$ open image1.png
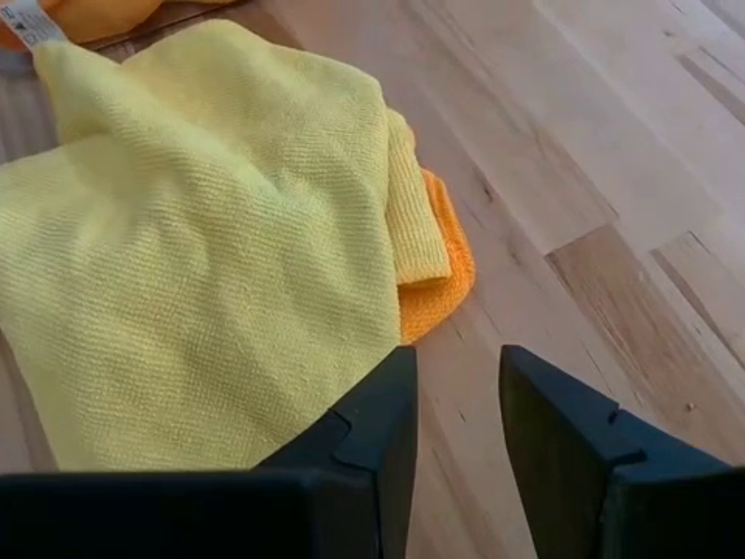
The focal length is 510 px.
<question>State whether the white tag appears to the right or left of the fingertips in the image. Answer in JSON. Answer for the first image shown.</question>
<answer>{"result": "left"}</answer>
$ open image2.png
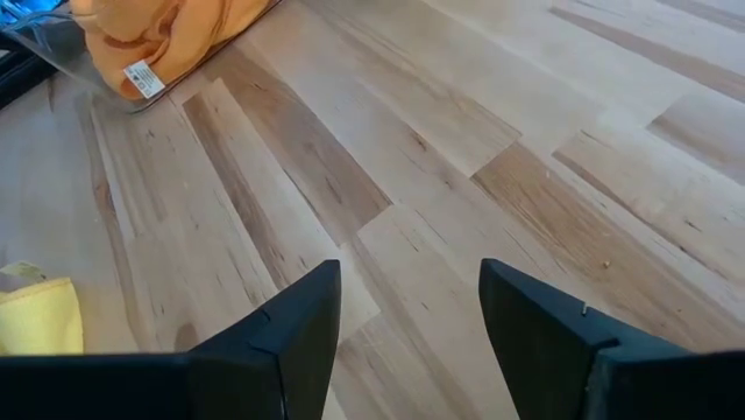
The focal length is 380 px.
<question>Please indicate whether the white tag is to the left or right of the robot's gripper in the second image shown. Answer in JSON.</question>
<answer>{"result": "left"}</answer>
